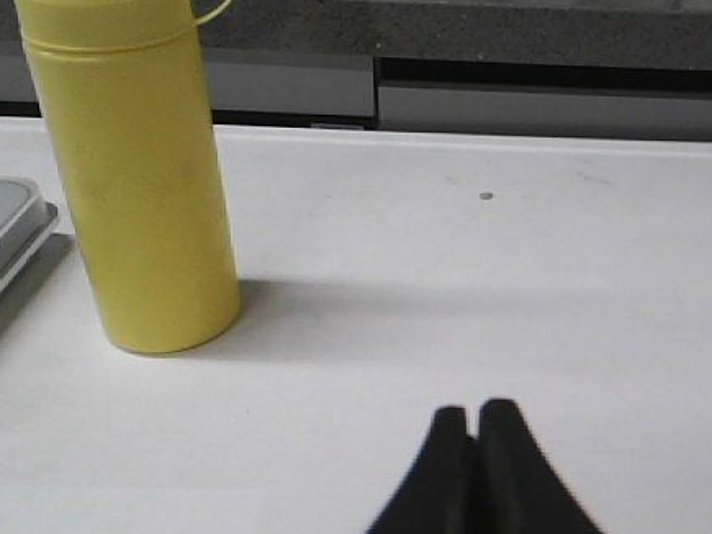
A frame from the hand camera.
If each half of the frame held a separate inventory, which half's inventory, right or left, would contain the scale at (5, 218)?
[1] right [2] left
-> 2
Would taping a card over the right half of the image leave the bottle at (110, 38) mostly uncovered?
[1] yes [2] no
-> 1
